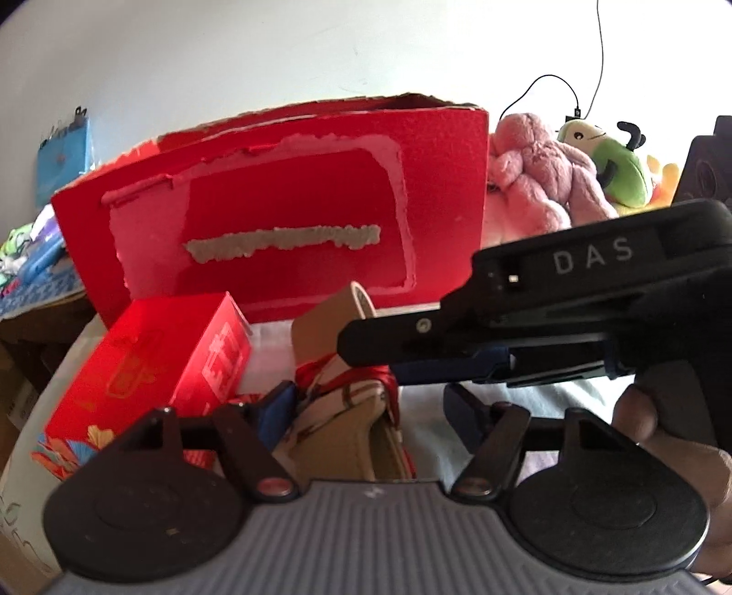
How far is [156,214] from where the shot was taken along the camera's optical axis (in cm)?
16.5

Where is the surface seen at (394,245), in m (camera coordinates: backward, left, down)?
(-0.201, -0.011, -0.034)

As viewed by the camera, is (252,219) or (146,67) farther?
(146,67)

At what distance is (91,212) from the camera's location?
154 mm

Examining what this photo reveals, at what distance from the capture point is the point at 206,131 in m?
0.29

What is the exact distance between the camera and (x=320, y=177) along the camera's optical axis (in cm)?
16.9

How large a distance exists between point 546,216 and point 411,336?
6.43 inches

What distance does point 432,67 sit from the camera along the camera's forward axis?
59.4 cm

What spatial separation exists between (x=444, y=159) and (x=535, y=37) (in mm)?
719

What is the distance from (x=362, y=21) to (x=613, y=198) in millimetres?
605

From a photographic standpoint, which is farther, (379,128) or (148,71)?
(148,71)

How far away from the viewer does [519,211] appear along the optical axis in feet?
0.78

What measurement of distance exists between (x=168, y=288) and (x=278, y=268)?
0.08 meters

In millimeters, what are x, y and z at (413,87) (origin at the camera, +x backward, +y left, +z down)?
(-624, -81, -465)

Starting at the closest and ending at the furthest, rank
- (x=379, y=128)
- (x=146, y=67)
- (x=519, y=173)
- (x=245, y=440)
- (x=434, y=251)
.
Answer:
1. (x=245, y=440)
2. (x=379, y=128)
3. (x=434, y=251)
4. (x=519, y=173)
5. (x=146, y=67)

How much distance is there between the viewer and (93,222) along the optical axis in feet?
0.52

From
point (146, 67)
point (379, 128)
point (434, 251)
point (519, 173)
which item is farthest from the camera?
point (146, 67)

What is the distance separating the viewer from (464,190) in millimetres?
185

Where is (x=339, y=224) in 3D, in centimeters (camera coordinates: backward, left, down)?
(-18.8, 2.1, -4.4)

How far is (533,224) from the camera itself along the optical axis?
0.22m

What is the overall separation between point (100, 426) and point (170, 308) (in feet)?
0.26

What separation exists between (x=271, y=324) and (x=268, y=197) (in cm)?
8.8

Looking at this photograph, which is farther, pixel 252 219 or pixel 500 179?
pixel 500 179
